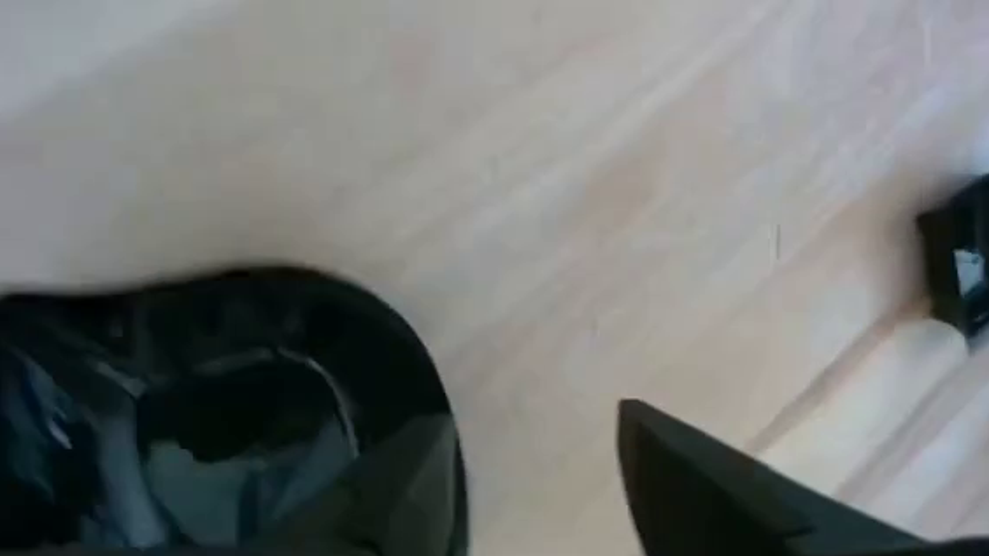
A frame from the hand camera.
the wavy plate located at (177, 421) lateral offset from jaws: 7.0 centimeters left
